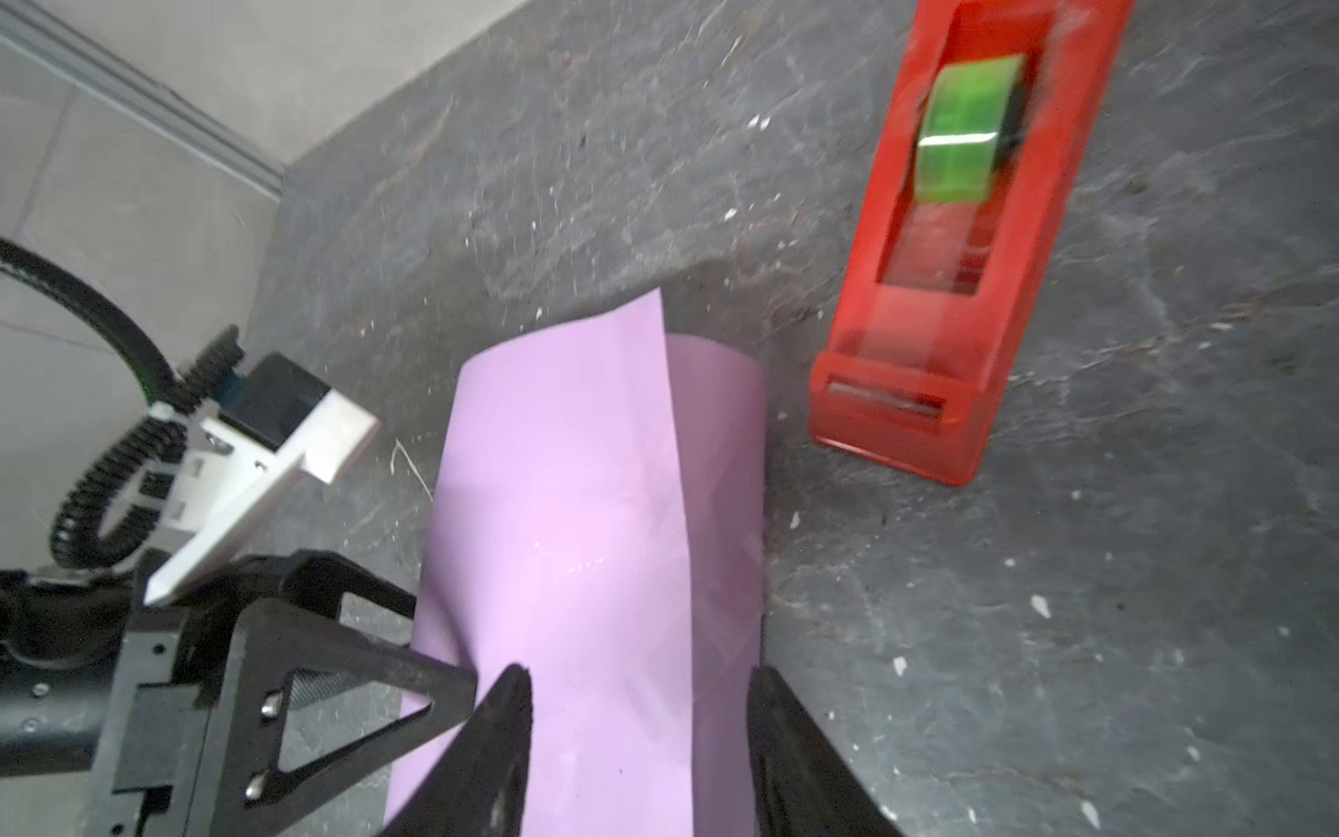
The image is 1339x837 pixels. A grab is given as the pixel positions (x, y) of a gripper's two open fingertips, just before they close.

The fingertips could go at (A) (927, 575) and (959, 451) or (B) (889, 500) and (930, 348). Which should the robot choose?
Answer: B

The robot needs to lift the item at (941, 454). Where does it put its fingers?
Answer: [[868, 472], [905, 363]]

